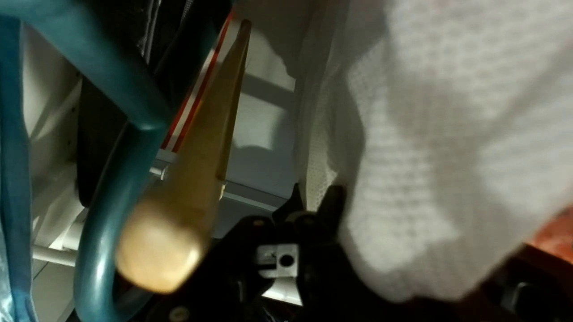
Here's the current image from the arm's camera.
Prompt: How far does the camera sit from the spot at <109, 165>?
Options: 7.9 cm | 2.2 cm | 4.1 cm | 15.0 cm
Response: 15.0 cm

Prompt: Checking: how far is the spot at <270, 180> from my camera right now?
Options: 95.3 cm | 57.8 cm
Response: 57.8 cm

Prompt: Judge whether the spot at <244, 177> lies more than 100 cm away from the camera.
Options: Yes | No
Response: No

